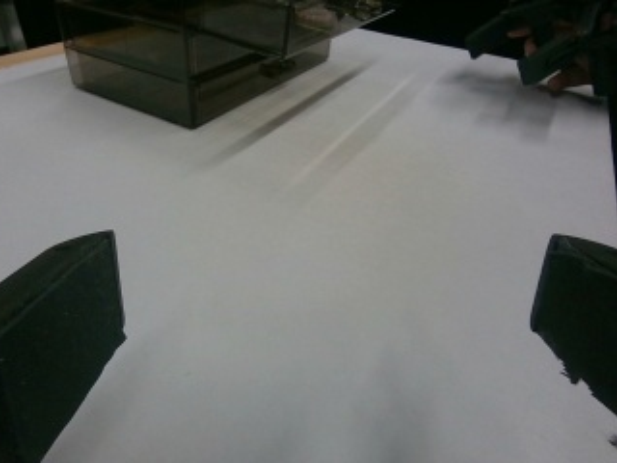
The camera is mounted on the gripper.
Which has the lower depth value, the surface at x=558, y=22 or the box at pixel x=195, y=53?
A. the surface at x=558, y=22
B. the box at pixel x=195, y=53
=> B.
What's the depth to the surface at x=213, y=222?
A. 229 mm
B. 155 mm
=> A.
What's the as-the-crow-flies distance from the box at pixel x=195, y=53 to the surface at x=47, y=93?
A. 153 mm
B. 77 mm
=> A.
Which is closest to the camera between the surface at x=452, y=375 and the surface at x=70, y=261?
A. the surface at x=70, y=261
B. the surface at x=452, y=375
=> A.
What's the extra depth of the surface at x=47, y=93 beyond the surface at x=508, y=379?
A. 93 mm
B. 166 mm
=> B.
the depth at the surface at x=479, y=68?
A. 864 mm
B. 2574 mm
C. 1491 mm
D. 501 mm
=> D.
Straight-line distance, the surface at x=213, y=222 to the surface at x=508, y=379?
A. 158 mm
B. 401 mm
C. 99 mm
D. 252 mm
=> A.
